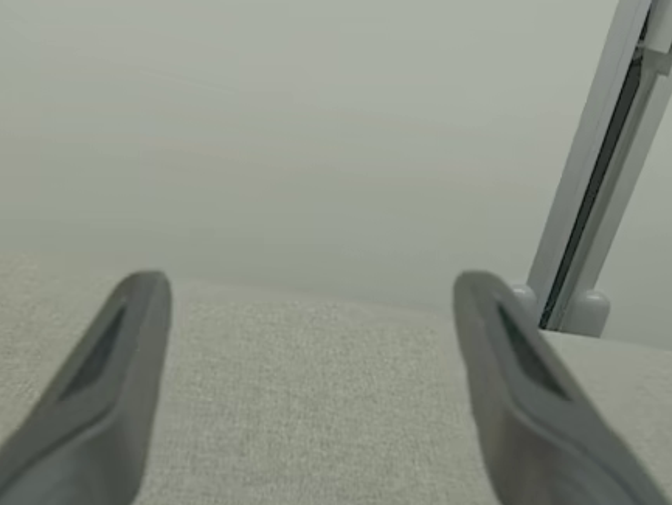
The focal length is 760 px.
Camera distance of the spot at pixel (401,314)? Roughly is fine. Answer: It's roughly 435 mm from the lens.
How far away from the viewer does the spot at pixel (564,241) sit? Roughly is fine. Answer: 767 mm.
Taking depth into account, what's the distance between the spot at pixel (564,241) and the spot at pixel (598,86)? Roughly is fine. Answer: 159 mm
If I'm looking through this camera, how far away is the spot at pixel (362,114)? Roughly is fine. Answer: The depth is 694 mm.
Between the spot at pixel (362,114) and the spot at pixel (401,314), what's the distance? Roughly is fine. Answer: Around 306 mm.
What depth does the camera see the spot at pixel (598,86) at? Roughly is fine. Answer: Maybe 694 mm.
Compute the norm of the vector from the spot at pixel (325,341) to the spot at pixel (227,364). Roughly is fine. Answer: ~58 mm
